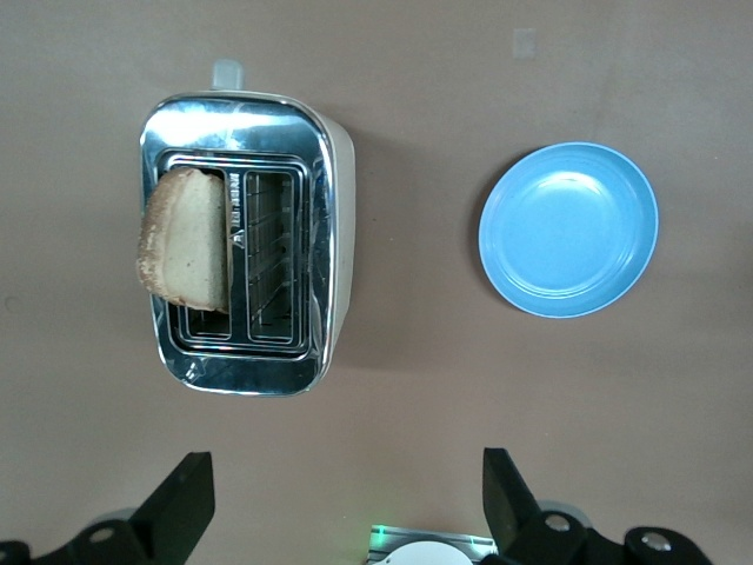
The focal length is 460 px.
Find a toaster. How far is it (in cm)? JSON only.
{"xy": [284, 159], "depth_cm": 33.9}
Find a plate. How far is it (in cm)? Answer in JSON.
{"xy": [568, 230], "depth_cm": 52.1}
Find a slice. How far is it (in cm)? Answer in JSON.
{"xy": [181, 264], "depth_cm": 32.7}
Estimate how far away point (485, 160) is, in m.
0.51
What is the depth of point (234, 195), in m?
0.35
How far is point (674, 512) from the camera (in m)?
0.63
